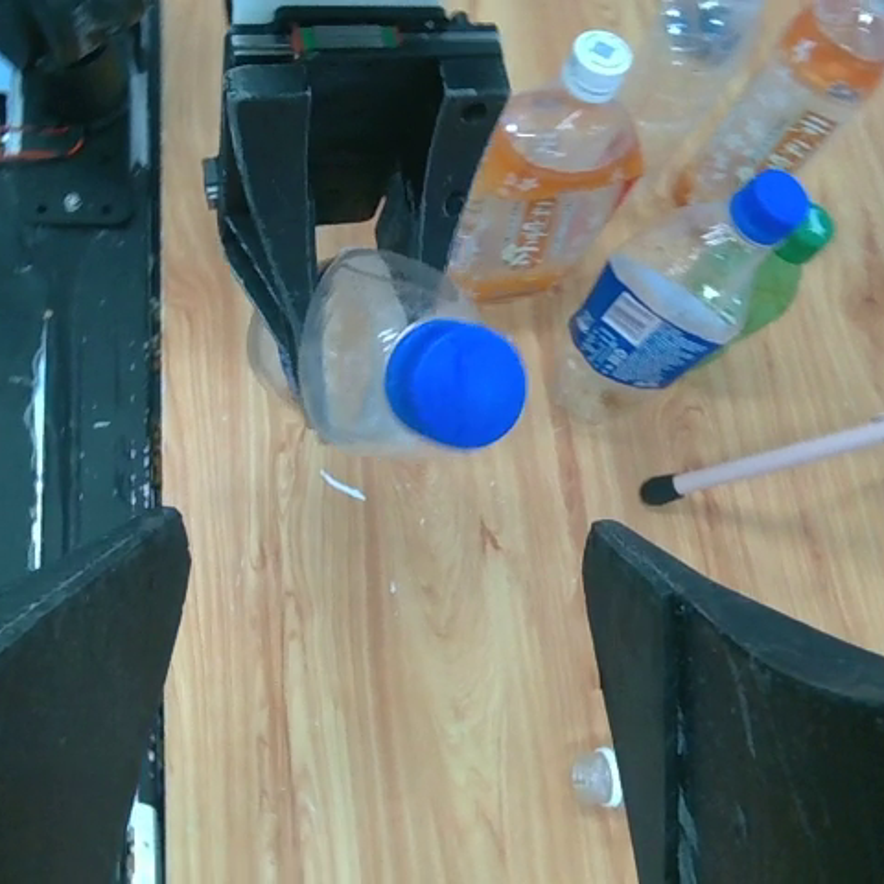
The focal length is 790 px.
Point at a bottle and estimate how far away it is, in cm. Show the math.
Position in the image: (663, 312)
Endpoints: (637, 234), (719, 348)
Span in the image = √((719 − 637)² + (348 − 234)²) = 140 px
True span ≈ 7.5 cm
Depth = focal length × true span / span in the image = 790 × 7.5 / 140 = 42.3 cm
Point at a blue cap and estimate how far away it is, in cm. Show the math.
Position in the image: (457, 385)
Endpoints: (389, 361), (523, 405)
Span in the image = √((523 − 389)² + (405 − 361)²) = 141 px
True span ≈ 3.4 cm
Depth = focal length × true span / span in the image = 790 × 3.4 / 141 = 19.0 cm
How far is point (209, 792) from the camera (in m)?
0.436
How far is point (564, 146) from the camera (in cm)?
42.9
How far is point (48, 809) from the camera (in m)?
0.094
